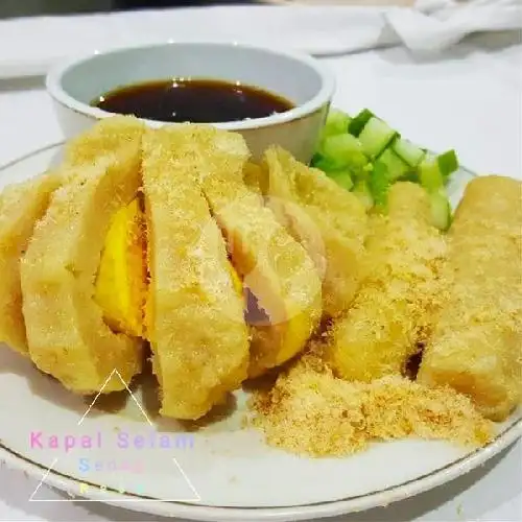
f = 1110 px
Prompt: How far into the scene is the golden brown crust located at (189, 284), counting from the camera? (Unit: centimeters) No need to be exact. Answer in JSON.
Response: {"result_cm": 28}

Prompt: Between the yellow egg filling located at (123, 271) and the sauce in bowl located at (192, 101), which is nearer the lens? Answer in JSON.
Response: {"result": "yellow egg filling"}

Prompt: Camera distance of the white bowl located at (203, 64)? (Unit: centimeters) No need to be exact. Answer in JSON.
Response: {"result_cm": 41}

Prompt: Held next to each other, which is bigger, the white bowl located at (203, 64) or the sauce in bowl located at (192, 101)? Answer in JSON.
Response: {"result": "white bowl"}

